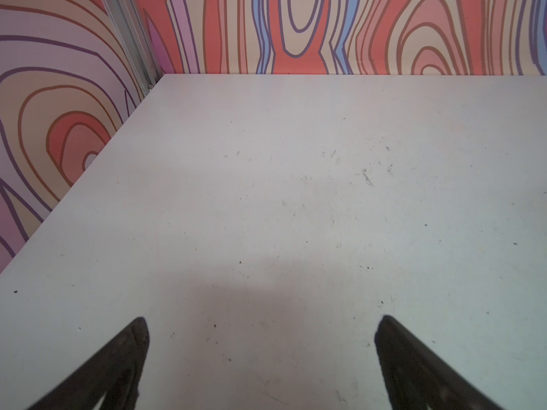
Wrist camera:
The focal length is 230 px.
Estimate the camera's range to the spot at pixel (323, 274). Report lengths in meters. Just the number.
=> 0.177
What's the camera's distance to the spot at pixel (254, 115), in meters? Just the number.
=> 0.303
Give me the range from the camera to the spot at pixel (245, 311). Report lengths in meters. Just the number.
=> 0.162
